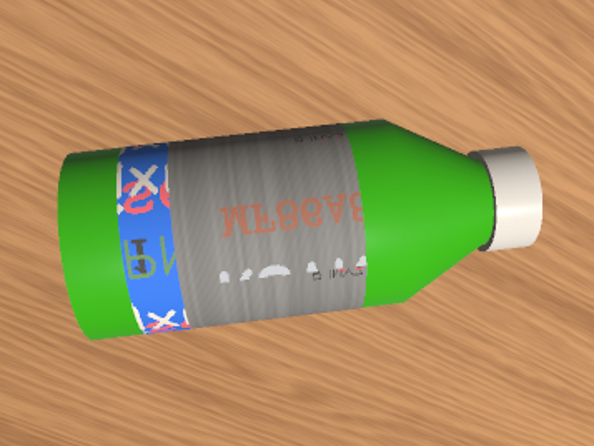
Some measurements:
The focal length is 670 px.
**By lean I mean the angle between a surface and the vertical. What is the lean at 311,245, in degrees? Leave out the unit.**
76

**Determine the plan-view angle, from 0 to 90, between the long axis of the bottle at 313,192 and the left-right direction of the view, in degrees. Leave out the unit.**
4

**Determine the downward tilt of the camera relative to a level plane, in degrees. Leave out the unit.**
62

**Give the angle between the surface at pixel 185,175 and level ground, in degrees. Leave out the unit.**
62

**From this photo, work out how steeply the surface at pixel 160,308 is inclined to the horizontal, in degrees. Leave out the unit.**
15

